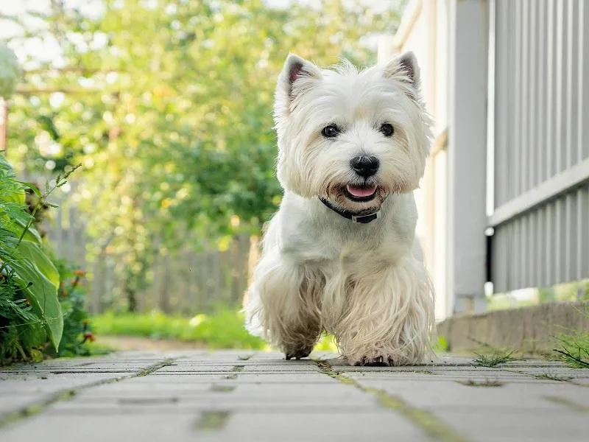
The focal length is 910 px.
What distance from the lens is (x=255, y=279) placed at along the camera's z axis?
12.8ft

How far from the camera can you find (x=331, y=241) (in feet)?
11.5

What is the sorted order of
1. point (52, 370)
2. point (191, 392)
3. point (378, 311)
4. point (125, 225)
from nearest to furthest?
point (191, 392)
point (52, 370)
point (378, 311)
point (125, 225)

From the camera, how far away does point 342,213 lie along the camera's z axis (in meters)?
3.48

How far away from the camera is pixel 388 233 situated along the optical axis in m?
3.51

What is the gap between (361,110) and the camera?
133 inches

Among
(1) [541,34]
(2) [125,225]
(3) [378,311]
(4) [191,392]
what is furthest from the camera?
(2) [125,225]

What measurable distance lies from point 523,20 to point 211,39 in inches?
322

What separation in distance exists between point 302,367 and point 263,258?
107cm

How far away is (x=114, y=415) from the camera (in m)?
1.53

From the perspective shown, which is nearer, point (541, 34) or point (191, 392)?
point (191, 392)

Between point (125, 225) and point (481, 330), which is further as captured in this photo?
point (125, 225)

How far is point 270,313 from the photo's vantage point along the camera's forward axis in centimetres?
379

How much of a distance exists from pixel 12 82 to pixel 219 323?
5411mm

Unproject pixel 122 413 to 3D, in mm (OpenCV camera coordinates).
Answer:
(-296, 331, 1560)

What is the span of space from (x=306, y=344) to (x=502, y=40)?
253 centimetres

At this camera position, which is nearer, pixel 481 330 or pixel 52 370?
pixel 52 370

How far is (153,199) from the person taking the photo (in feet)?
34.9

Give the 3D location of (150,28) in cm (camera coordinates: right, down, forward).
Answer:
(-193, -258, 1216)

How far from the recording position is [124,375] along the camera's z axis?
2.57 m

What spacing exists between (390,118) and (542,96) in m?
1.47

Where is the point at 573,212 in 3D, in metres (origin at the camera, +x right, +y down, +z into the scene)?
(1.25, -0.04, 4.07)

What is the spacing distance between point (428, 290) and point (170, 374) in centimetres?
137
